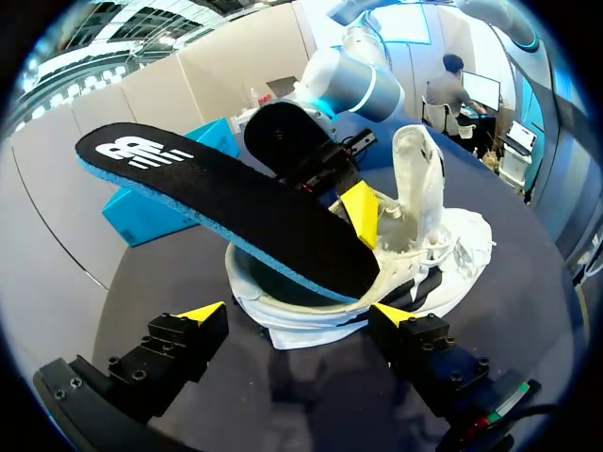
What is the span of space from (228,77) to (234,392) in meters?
2.58

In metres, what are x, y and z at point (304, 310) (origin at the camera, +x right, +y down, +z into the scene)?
(0.004, 0.054, 0.129)

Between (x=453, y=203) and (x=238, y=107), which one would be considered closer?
(x=453, y=203)

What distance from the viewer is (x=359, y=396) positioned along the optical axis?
0.13 metres

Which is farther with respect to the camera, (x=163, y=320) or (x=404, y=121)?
(x=404, y=121)

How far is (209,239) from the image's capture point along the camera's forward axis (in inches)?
13.23

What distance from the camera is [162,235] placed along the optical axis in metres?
0.39

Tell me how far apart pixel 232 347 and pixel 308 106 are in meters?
0.33

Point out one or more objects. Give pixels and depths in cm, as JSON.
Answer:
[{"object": "shoe", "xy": [311, 315], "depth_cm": 12.7}]

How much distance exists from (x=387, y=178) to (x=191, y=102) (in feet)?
8.80

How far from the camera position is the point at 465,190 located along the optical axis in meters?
0.27

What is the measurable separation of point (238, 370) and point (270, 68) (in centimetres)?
236.9

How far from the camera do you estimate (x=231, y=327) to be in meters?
0.21

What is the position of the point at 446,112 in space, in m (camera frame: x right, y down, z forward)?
(1.319, -1.065, 1.183)

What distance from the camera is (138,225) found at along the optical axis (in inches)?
14.00

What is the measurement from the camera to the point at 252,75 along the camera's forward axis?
1666 mm

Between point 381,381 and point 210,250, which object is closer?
point 381,381

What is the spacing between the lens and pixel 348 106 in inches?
10.19
